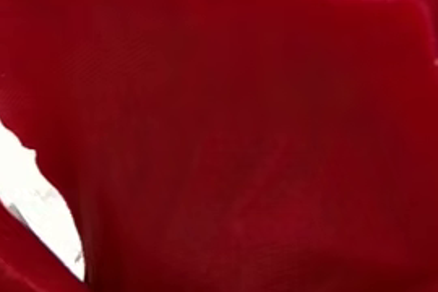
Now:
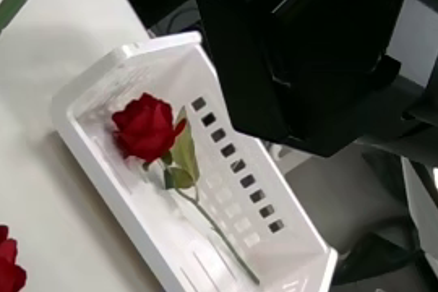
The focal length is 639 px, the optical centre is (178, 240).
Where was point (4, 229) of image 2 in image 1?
out of view
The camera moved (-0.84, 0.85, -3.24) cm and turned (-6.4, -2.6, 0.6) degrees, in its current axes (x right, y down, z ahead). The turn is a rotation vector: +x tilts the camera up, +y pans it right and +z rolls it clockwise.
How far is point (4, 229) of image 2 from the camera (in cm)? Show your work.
In image 1: out of view, so can't triangulate
Estimated depth: about 46.8 cm
